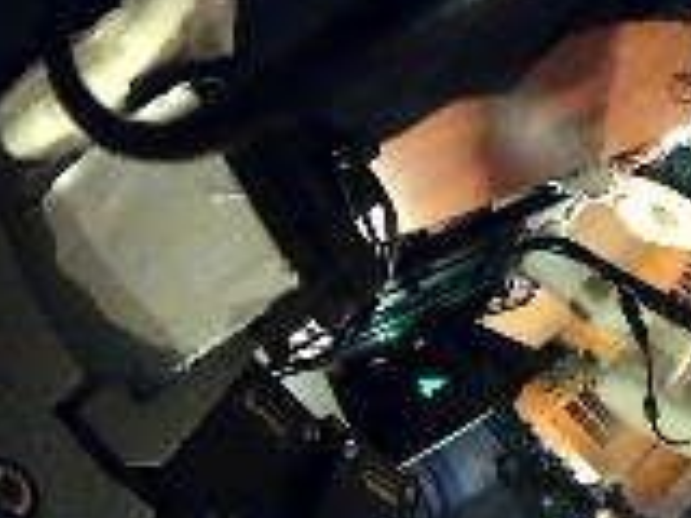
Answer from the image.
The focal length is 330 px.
how far away is the surface at (498, 166) from the camera in this shot
10.8 inches.
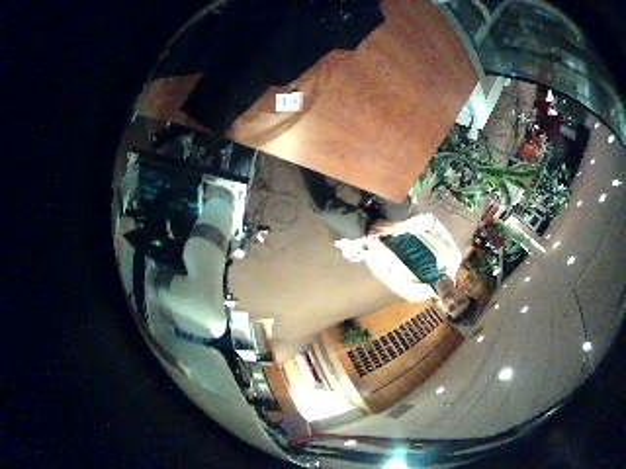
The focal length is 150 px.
how far away is the surface at (253, 294) from the camera in this shot
55.0 inches.
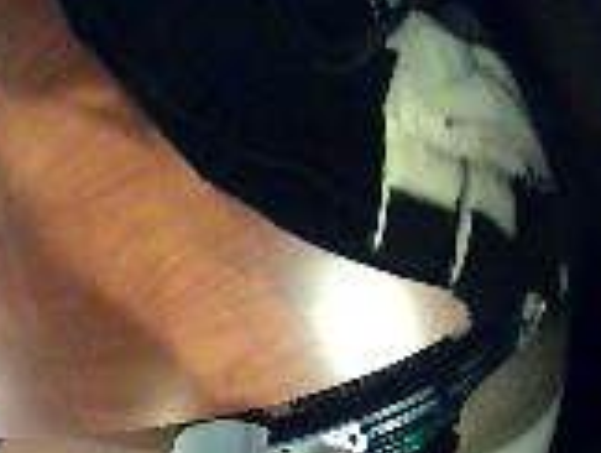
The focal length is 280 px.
how far away is the surface at (313, 235) from the camera in this shot
8.1 inches.
